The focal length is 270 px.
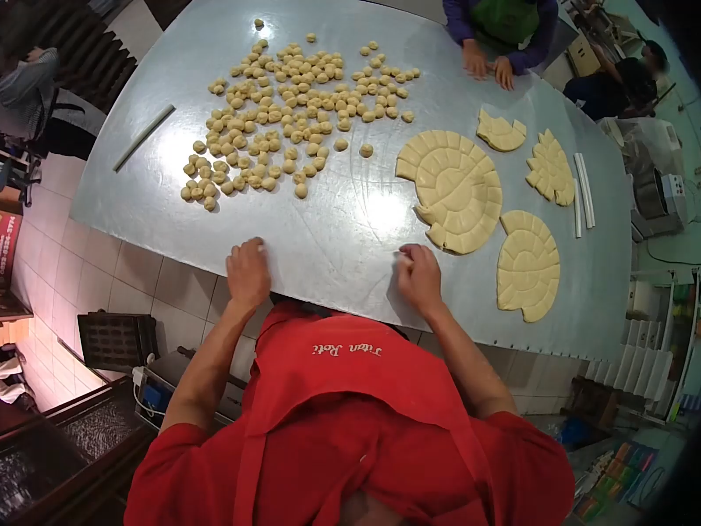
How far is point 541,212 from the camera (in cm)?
65.8

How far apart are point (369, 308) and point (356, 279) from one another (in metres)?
0.073

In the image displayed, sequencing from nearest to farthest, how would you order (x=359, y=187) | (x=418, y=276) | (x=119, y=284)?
(x=418, y=276), (x=359, y=187), (x=119, y=284)

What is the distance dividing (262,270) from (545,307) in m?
0.789

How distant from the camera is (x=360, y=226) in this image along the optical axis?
61.1cm

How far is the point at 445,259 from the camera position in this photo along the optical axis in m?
0.629

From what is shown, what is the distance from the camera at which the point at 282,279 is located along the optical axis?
1.916 feet

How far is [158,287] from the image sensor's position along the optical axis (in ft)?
4.361

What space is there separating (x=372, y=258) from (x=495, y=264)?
0.334 meters

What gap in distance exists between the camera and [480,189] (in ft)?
2.083

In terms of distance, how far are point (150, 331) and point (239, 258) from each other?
1.210m

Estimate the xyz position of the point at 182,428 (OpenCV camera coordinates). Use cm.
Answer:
(-21.4, 22.4, 25.5)

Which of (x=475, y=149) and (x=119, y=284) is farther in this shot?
(x=119, y=284)

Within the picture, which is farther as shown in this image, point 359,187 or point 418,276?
point 359,187

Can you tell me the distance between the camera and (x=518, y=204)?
2.179 ft

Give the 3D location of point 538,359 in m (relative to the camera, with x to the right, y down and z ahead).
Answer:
(1.341, 0.673, 1.468)

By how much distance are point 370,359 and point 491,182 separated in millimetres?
584

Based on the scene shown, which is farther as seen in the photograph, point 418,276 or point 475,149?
point 475,149

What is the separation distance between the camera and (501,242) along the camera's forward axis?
64.1cm

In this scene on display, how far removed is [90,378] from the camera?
118.2 cm

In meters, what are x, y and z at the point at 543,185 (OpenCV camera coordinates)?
(0.606, -0.229, 0.653)

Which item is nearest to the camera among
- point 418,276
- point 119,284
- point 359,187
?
point 418,276

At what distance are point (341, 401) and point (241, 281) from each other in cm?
34.9
